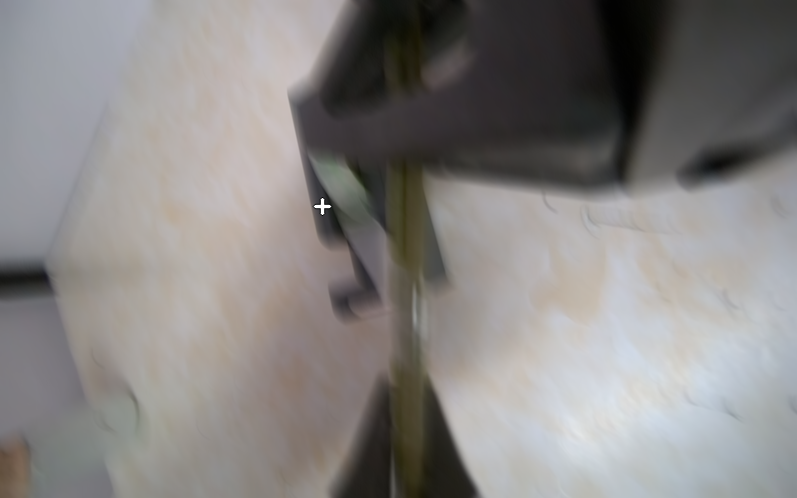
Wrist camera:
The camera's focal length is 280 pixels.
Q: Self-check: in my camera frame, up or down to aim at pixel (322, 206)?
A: up
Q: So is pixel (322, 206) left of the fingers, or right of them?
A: left
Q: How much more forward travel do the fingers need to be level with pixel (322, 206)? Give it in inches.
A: ~2.8 in
